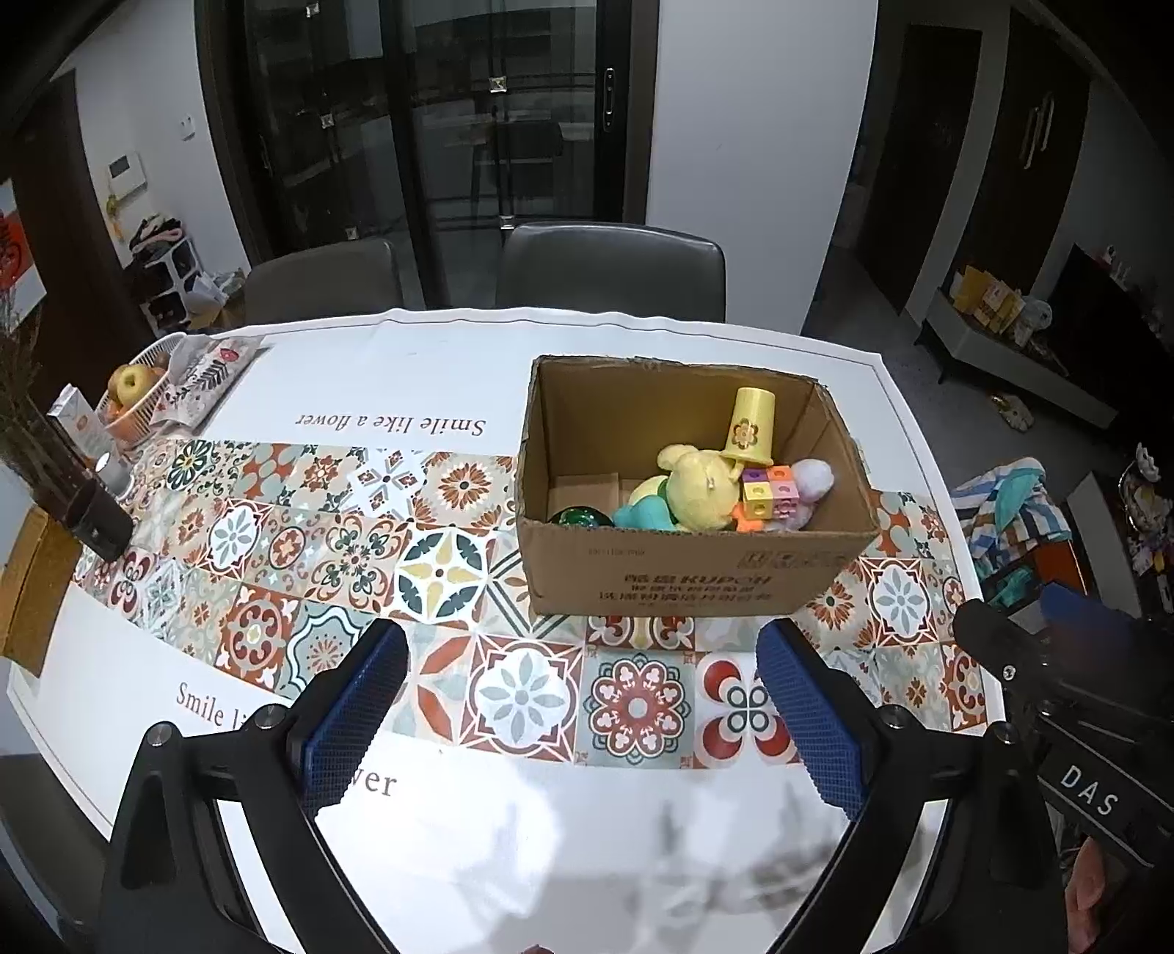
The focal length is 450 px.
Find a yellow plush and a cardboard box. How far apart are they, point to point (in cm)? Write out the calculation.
Yellow plush: pixel (703, 481), depth ≈ 31.6 cm
Cardboard box: pixel (601, 419), depth ≈ 37.2 cm
Difference across the image ≈ 8.8 cm
Depth difference = 37.2 − 31.6 = 5.6 cm
Total distance = √(difference across the image² + depth difference²) = √(8.8² + 5.6²) = 10.4 cm
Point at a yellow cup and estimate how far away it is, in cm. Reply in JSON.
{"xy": [752, 425], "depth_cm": 31.0}
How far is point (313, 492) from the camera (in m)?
0.441
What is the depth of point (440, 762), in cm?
29.2
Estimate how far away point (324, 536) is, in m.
0.409
